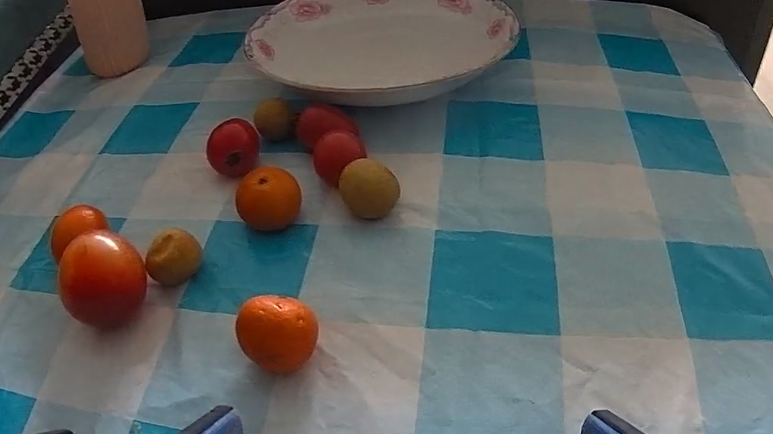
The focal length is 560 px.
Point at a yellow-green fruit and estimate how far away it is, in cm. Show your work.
Location: (370, 190)
Edges: (346, 166), (390, 210)
Span in the image = √((390 - 346)² + (210 - 166)²) = 62 px
True span ≈ 3.0 cm
Distance from the camera = focal length × true span / span in the image = 560 × 3.0 / 62 = 27.1 cm
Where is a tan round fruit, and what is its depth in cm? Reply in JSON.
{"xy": [271, 117], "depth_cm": 30.6}
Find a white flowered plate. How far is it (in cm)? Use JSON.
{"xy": [370, 39], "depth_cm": 38.0}
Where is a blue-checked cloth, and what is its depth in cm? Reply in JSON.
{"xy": [607, 228], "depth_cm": 26.2}
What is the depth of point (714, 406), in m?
0.20
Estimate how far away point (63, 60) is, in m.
0.41
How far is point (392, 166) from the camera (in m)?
0.30
